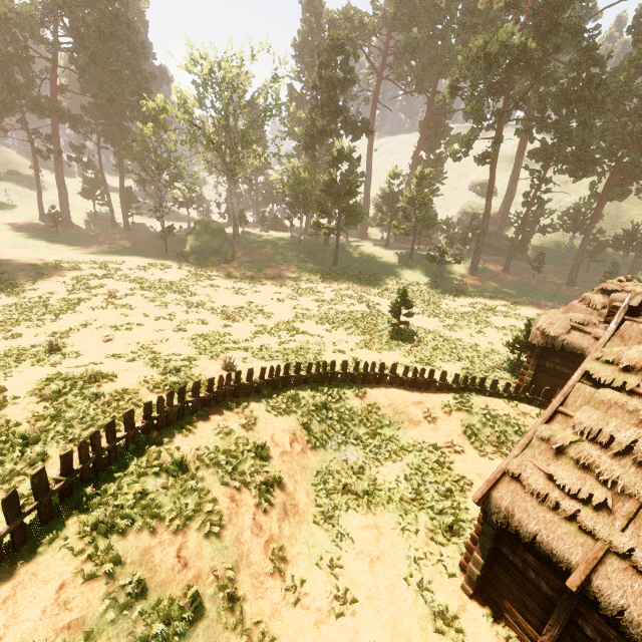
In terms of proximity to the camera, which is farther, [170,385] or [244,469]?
[170,385]

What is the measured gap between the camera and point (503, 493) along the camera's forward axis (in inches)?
299

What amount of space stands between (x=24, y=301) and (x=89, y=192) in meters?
40.8

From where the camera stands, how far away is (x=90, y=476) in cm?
826

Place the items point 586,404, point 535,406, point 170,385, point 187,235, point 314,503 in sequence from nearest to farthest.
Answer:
point 586,404 < point 314,503 < point 170,385 < point 535,406 < point 187,235

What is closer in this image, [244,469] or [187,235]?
[244,469]

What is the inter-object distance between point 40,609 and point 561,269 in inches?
2443

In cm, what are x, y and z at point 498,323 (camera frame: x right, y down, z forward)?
(1475, 21, 2675)

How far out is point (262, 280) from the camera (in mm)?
35094

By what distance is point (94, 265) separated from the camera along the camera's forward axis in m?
31.2

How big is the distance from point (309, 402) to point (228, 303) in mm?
15281

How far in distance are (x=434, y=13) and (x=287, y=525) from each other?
202ft

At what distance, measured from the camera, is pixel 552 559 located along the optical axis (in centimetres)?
665

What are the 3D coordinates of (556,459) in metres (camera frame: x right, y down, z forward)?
(5.46, 3.22, 7.45)

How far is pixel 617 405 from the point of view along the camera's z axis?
7.27 m

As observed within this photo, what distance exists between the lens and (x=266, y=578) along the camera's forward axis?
843cm

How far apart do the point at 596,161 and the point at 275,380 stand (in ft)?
142

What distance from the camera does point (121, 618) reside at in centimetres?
617

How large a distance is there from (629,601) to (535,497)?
1.94 m

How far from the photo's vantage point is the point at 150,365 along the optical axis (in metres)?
13.8

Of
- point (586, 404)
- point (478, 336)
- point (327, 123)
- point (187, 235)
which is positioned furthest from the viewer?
point (187, 235)

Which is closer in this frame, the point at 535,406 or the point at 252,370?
the point at 252,370

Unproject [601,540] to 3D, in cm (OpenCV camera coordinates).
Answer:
(543, 424, 621)
